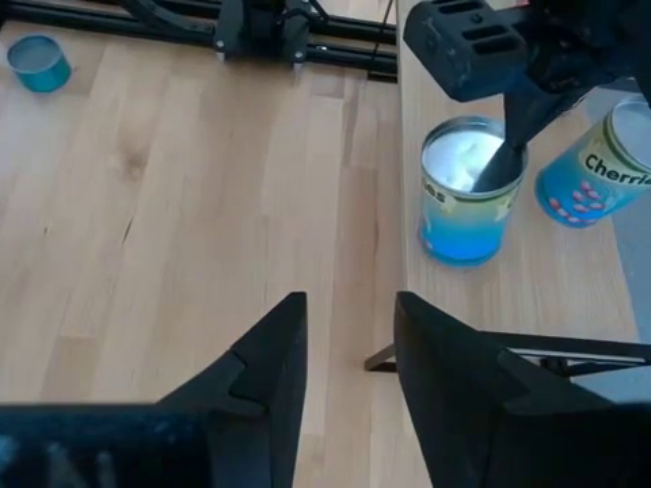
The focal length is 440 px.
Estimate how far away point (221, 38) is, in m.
0.58
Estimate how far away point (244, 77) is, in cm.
59.7
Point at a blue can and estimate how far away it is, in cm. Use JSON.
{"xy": [37, 60], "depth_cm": 53.6}
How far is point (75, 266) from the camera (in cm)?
47.5
